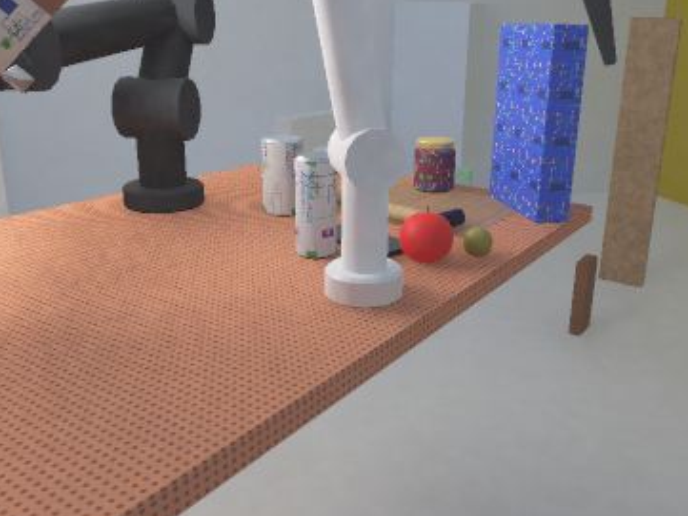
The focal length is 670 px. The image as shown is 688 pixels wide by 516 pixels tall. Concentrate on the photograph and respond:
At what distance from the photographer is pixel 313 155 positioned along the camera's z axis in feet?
2.816

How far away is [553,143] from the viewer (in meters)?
1.006

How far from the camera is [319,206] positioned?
85.5cm

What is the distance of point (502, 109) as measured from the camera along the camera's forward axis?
3.738 feet

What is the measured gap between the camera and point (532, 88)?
102.5 cm

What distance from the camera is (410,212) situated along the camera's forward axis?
3.344 ft

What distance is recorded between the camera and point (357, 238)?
0.721 metres

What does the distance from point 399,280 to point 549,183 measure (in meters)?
0.413

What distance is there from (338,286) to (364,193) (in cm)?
10.6

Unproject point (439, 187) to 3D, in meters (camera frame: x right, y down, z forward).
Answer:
(0.176, -0.130, 1.221)

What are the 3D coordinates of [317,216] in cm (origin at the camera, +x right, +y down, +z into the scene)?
(-3.3, -5.4, 85.9)

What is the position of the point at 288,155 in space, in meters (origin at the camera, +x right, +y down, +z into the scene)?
(-0.085, -0.160, 1.039)

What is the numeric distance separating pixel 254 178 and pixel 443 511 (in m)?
0.975

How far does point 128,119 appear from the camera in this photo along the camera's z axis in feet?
3.462

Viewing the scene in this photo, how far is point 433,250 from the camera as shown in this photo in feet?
2.746

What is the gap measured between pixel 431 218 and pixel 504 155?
14.46 inches
